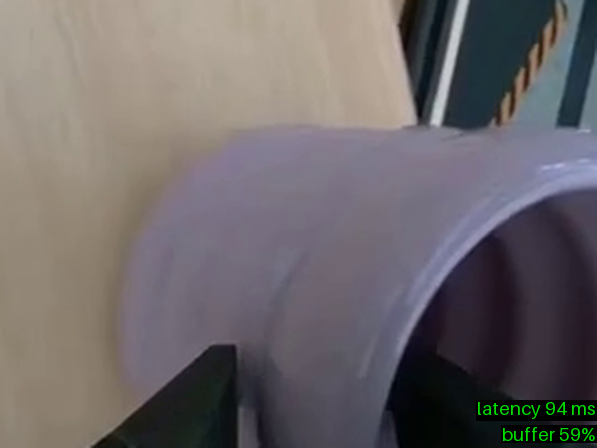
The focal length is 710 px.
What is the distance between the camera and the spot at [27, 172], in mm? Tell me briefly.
Looks like 167 millimetres.
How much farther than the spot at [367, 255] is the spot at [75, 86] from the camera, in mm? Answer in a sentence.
The spot at [75, 86] is 69 millimetres farther back.
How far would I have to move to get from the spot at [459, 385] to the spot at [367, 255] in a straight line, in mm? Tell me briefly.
~22 millimetres
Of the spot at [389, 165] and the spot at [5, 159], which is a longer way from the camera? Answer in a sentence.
The more distant is the spot at [5, 159].
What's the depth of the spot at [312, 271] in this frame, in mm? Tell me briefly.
109 millimetres, roughly.
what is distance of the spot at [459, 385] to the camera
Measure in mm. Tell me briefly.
90 millimetres.
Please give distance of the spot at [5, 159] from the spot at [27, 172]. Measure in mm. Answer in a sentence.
The distance is about 6 millimetres.
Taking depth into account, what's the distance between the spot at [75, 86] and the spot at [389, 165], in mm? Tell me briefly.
approx 90 millimetres
